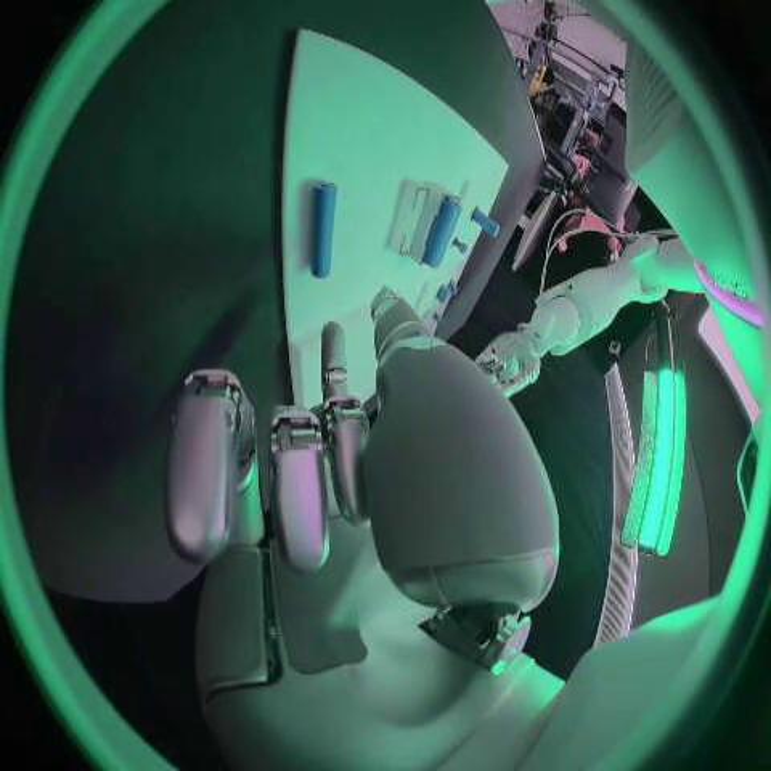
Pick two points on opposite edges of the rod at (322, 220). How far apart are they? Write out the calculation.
Actual span ~ 4.8 cm
Opposite edges: (320, 277), (324, 182)
Span in pixels = sqrt((324 - 320)**2 + (277 - 182)**2) = 95 px
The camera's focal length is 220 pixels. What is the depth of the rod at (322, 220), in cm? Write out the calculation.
Distance from the camera = focal length * actual span / span in pixels = 220 * 4.8 / 95 = 11.1 cm
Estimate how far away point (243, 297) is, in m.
0.116
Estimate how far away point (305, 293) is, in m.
0.152
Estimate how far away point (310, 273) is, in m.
0.144
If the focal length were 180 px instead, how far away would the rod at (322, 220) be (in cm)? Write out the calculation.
Distance from the camera = focal length * actual span / span in pixels = 180 * 4.8 / 95 = 9.1 cm
